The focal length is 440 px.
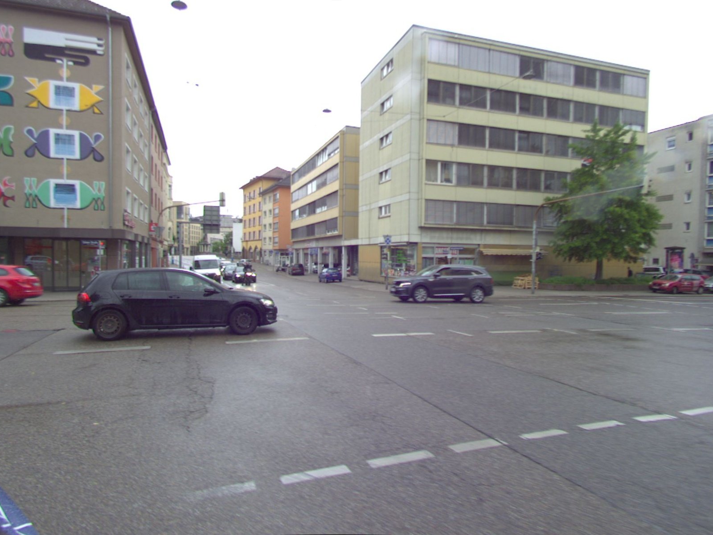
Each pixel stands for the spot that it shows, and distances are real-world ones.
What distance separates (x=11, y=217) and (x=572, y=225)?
36.8 metres

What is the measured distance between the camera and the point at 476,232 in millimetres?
35766

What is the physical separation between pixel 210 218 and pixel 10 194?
35947 mm

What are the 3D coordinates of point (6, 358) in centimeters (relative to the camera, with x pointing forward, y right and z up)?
(741, -601, -152)

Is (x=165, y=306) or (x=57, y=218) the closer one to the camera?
(x=165, y=306)

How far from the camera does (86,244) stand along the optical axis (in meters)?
26.0

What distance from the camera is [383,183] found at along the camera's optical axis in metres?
39.1

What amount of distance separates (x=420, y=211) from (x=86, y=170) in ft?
74.1

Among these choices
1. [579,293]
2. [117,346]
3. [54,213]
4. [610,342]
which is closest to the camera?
[117,346]

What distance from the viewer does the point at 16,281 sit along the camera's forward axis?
14881 mm

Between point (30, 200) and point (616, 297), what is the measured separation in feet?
125

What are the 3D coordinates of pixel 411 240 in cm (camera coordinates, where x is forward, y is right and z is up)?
(3426, 422, 203)

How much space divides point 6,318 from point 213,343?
8185mm

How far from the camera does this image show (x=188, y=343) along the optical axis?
29.8ft

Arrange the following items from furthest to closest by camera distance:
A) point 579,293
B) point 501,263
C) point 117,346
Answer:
point 501,263
point 579,293
point 117,346

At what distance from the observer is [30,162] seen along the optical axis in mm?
24827

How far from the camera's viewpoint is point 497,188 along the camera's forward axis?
121 ft

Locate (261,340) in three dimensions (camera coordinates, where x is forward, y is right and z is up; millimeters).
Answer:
(9479, -2042, -1532)

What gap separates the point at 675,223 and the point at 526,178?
61.2 feet

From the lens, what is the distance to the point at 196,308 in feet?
29.9

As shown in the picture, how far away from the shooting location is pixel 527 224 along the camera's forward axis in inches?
1471

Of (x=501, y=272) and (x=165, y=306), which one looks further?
(x=501, y=272)

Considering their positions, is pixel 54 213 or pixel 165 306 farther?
pixel 54 213
